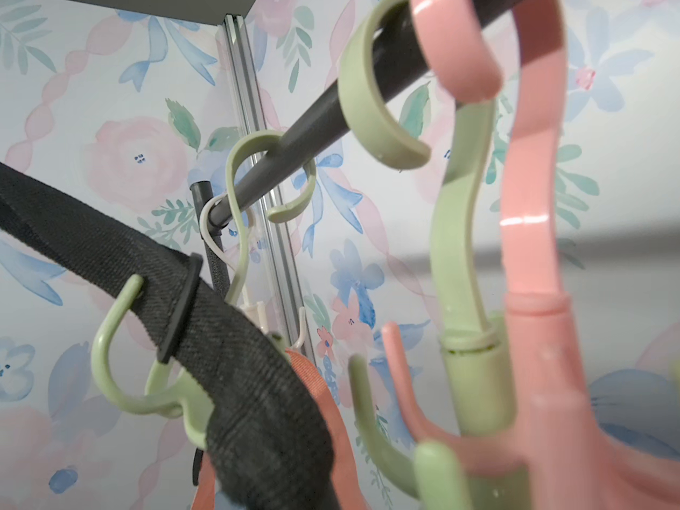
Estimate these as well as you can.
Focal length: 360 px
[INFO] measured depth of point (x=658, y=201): 25.5 centimetres
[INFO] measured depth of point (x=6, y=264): 41.1 centimetres
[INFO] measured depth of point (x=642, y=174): 25.8 centimetres
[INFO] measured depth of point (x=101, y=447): 46.3 centimetres
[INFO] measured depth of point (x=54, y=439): 43.3 centimetres
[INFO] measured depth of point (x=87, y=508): 45.0 centimetres
